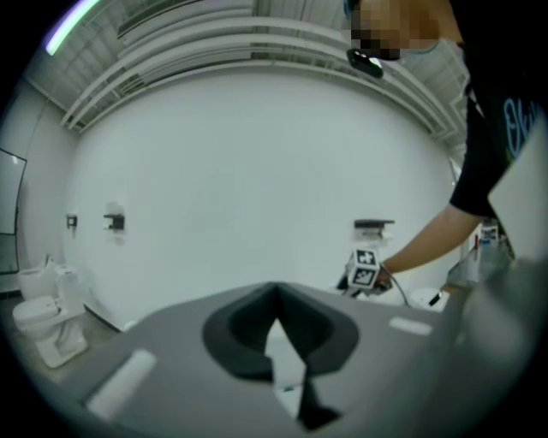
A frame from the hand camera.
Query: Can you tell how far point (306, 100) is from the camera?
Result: 798 millimetres
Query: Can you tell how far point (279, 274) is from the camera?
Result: 650 millimetres
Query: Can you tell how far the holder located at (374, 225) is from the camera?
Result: 707 millimetres
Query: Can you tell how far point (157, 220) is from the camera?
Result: 600 millimetres
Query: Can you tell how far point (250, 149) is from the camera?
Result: 701 millimetres
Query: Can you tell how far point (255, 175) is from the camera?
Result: 687 millimetres
